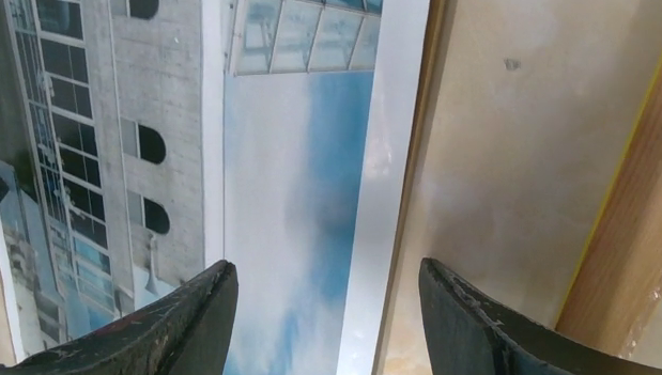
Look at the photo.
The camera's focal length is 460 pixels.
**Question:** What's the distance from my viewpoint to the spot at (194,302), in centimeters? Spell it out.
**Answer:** Ten centimetres.

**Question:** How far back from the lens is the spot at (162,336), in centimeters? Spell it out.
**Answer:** Nine centimetres.

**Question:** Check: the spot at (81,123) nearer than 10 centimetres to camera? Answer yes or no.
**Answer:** No.

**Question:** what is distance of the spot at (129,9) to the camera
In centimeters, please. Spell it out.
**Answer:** Eighteen centimetres.

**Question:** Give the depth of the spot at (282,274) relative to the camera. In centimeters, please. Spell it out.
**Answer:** Eighteen centimetres.

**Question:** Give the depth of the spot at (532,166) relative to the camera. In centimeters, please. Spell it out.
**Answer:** Twelve centimetres.

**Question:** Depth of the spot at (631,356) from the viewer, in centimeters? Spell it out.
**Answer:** Twelve centimetres.

